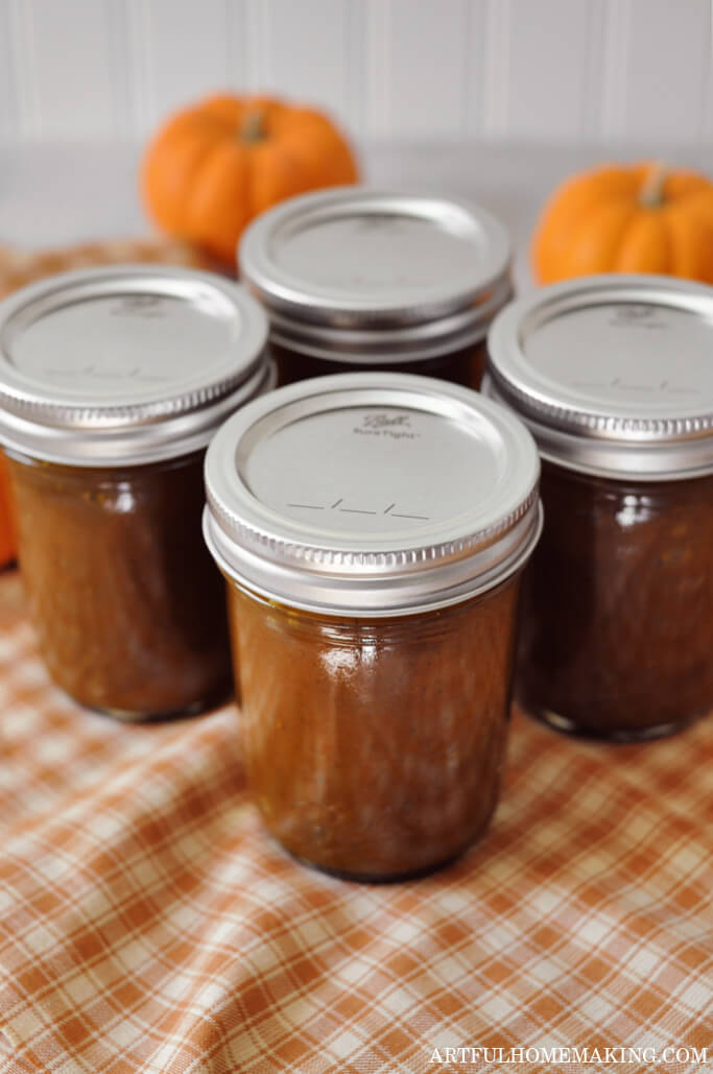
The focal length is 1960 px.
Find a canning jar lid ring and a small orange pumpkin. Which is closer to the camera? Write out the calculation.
Canning jar lid ring: at (343, 479), depth ≈ 45.1 cm
Small orange pumpkin: at (237, 167), depth ≈ 67.6 cm
Depths: 45.1 < 67.6
Closer: canning jar lid ring
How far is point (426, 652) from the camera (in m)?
0.440
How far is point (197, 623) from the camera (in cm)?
51.3
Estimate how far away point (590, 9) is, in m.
0.778
